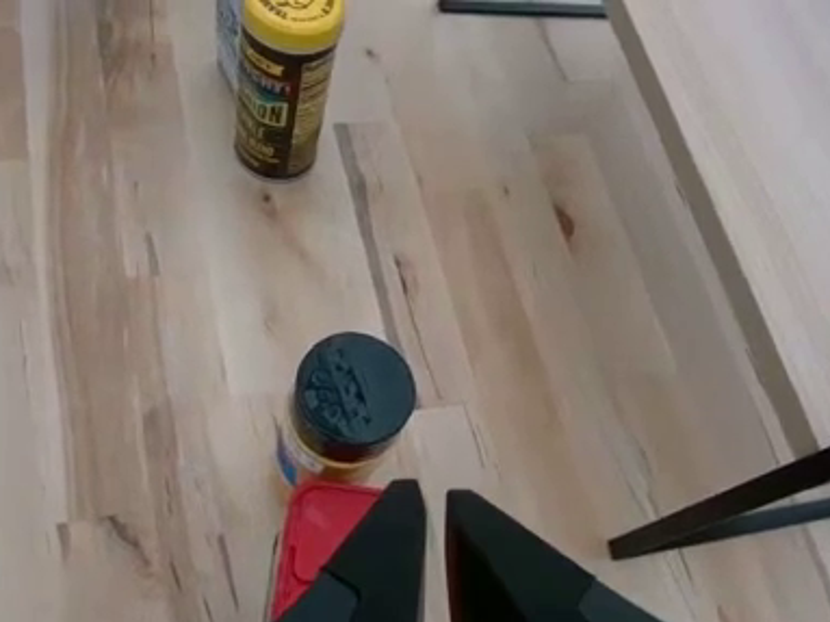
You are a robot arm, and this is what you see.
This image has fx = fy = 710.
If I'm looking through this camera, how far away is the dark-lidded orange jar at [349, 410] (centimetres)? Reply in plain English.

Approximately 25.2 centimeters.

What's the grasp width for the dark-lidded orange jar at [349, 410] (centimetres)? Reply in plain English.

4.1 centimeters, roughly.

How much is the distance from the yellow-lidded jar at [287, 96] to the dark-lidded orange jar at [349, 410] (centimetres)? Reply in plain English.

approx 19.2 centimeters

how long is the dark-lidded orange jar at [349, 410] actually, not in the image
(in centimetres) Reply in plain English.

It comes to about 5.9 centimeters.

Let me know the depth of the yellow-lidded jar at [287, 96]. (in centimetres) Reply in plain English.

Roughly 35.7 centimeters.

